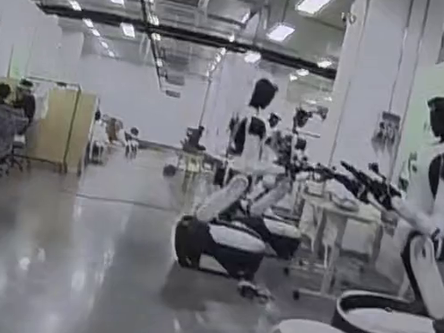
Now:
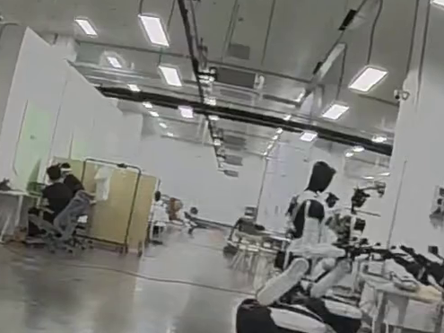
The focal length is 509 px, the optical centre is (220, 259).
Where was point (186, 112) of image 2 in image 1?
[128, 30]
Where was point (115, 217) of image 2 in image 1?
[54, 136]
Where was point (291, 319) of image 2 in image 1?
[230, 237]
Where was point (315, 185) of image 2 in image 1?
[256, 102]
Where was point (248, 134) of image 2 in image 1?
[190, 53]
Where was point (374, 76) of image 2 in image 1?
out of view
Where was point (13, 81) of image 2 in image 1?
out of view
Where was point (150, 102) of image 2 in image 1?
[91, 20]
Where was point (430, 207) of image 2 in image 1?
[373, 131]
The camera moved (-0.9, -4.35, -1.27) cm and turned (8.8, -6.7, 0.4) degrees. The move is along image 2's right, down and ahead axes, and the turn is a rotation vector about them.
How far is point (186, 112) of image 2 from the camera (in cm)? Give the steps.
Same point in image 1: (128, 30)
Lens distortion: too large to triangulate
Depth by eye ≈ 848.1 cm
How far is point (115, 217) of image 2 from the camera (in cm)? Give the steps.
Same point in image 1: (54, 136)
Lens distortion: too large to triangulate
Depth by eye ≈ 806.7 cm
